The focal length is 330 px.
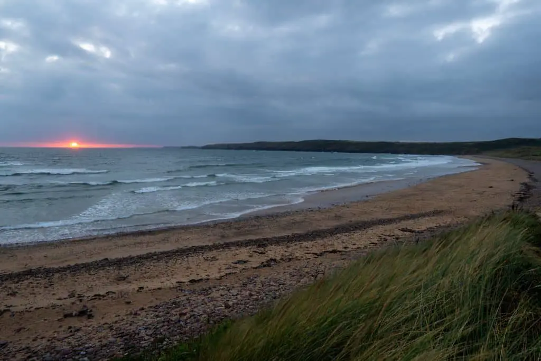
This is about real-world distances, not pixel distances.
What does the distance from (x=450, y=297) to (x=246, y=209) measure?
14.2 meters

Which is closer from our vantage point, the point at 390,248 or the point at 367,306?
the point at 367,306

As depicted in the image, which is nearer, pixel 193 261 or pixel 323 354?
pixel 323 354

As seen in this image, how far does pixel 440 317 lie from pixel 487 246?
179cm

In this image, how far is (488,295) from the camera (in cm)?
307

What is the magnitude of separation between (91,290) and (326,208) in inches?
455

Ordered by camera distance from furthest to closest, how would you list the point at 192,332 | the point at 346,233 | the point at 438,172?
the point at 438,172
the point at 346,233
the point at 192,332

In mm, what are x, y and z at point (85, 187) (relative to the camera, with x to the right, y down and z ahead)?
(-14423, 535, 25609)

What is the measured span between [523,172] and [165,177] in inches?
1416

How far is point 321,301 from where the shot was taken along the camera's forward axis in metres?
3.28

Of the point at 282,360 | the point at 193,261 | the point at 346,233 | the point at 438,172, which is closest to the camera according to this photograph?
the point at 282,360

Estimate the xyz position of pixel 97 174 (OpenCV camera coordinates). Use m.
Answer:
(-20.21, -0.68, 38.41)

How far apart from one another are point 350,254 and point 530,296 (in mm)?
5177

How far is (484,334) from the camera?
2.56 meters

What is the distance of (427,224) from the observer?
11758mm

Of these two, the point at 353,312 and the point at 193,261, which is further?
the point at 193,261

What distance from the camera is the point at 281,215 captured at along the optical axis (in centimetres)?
1463

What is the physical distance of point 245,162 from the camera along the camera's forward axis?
67125mm

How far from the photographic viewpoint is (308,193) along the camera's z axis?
2228 centimetres

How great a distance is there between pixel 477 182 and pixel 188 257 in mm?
24714

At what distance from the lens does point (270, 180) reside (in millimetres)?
31203

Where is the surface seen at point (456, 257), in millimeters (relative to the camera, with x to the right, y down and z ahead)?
(2192, 910, 3881)

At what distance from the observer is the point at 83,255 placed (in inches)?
362
